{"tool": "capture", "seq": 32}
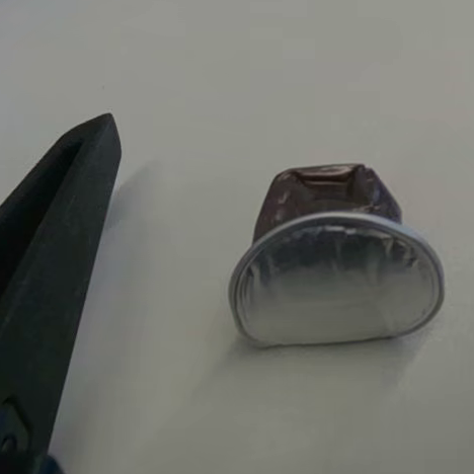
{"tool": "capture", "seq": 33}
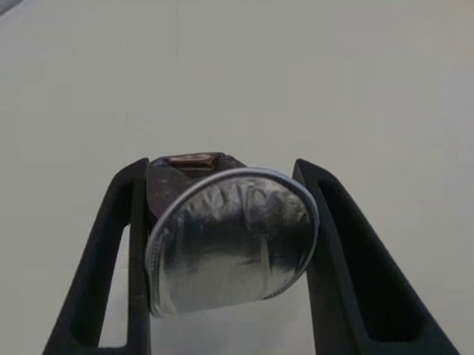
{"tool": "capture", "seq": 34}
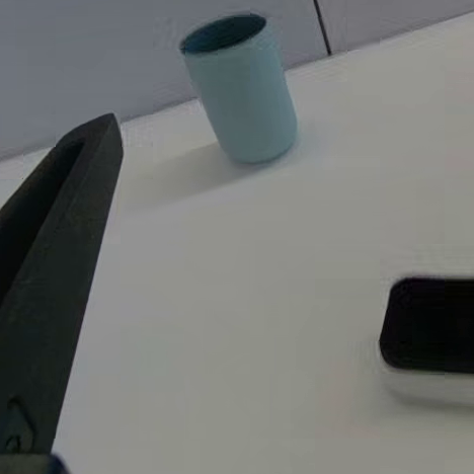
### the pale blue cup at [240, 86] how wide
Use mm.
68 mm

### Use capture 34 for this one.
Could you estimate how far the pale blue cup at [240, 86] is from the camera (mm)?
495 mm

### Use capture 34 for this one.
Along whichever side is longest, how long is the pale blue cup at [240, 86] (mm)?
124 mm

